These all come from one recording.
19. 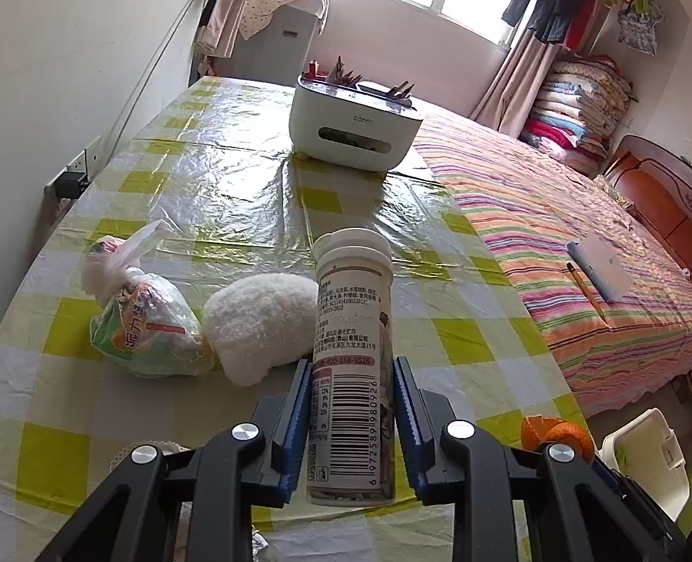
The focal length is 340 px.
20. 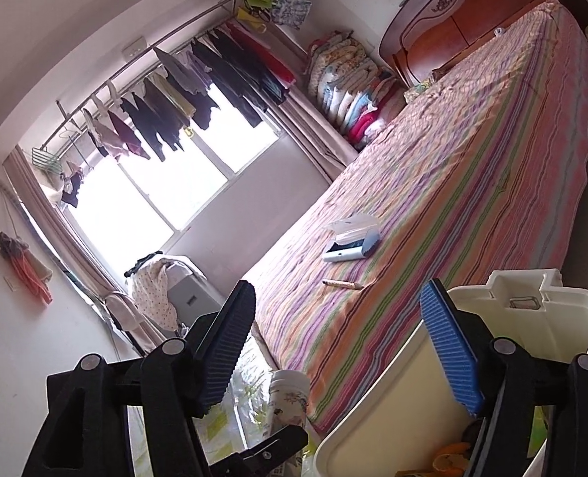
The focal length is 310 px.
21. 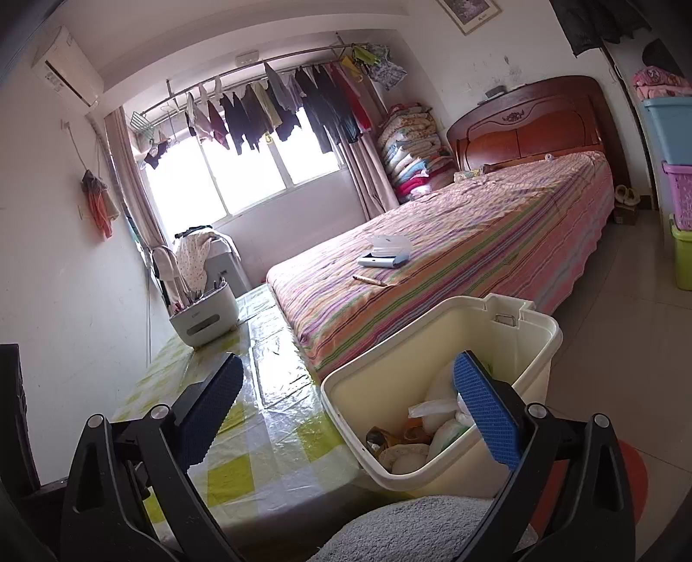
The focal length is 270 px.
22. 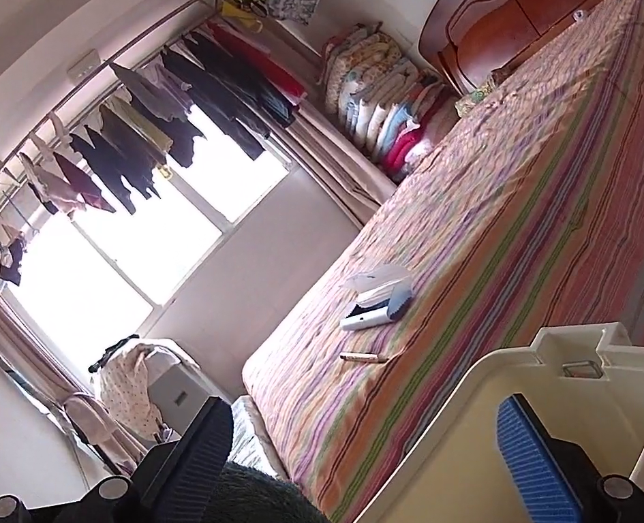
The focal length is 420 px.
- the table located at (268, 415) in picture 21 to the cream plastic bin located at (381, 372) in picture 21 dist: 13.9cm
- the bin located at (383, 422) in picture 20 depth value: 22.8cm
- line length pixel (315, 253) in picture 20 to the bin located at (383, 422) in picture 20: 60.6cm
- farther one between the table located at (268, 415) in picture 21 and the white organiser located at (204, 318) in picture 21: the white organiser
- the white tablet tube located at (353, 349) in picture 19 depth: 10.9cm
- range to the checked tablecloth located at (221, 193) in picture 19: 37.5cm
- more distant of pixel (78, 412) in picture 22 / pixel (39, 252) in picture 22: pixel (39, 252) in picture 22
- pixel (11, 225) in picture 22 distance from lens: 220.1cm
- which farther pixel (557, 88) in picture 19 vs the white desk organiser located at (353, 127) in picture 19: pixel (557, 88) in picture 19
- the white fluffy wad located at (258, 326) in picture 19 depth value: 20.1cm
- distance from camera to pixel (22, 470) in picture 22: 103.8cm
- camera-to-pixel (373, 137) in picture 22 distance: 280.7cm
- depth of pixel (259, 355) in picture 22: 151.0cm
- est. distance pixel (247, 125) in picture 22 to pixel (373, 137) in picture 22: 86.0cm
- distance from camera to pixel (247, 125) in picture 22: 266.7cm
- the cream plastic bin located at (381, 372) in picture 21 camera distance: 29.5cm
